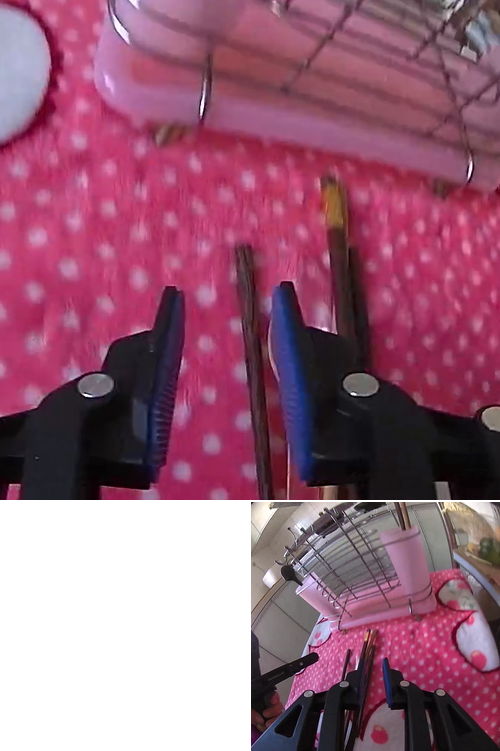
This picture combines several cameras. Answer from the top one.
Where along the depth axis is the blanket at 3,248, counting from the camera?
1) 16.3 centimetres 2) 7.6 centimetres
1) 16.3 centimetres
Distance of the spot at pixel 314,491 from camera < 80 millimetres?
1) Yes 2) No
2) No
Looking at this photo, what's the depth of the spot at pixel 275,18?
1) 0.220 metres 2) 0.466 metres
1) 0.220 metres
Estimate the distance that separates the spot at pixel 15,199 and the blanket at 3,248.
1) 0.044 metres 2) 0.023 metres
2) 0.023 metres
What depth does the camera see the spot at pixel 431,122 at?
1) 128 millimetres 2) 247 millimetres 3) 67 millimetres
2) 247 millimetres
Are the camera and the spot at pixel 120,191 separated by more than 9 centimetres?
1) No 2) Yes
2) Yes
